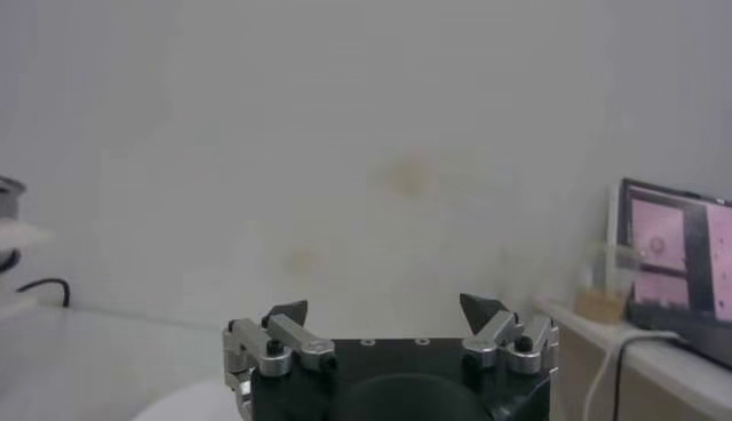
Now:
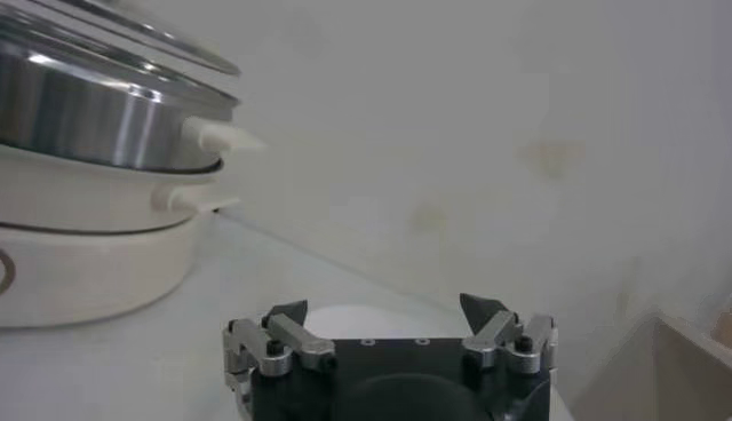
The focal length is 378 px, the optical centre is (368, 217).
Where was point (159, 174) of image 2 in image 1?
out of view
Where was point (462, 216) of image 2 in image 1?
[335, 251]
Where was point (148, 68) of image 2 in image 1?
out of view
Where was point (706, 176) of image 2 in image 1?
[539, 169]
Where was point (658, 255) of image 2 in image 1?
[521, 247]
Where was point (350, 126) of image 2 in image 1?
[199, 184]
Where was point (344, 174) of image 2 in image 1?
[204, 234]
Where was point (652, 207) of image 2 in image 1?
[504, 205]
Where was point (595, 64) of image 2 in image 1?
[421, 86]
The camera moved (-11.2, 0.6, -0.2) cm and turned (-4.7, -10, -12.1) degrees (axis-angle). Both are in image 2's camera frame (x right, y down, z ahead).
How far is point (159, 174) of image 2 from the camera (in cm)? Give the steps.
Match in image 1: out of view, so can't triangulate
Depth ≈ 30.8 cm
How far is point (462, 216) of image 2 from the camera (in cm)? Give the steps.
Match in image 1: (335, 251)
Lens distortion: small
With the camera's turn undone = (335, 251) rotated by (4.7, 10, 12.1) degrees = (398, 219)
Disparity in x = 398 - 462 = -64 px
Pixels from centre = 398 - 368 = 30 px
Depth = (focal length · move right - pixels from centre · move ahead) / disparity = (378 · (-11.2) - 30 · (-0.2)) / (-64) = (-4233.6 - (-6)) / (-64) = -4227.6 / (-64) = 66.1 cm
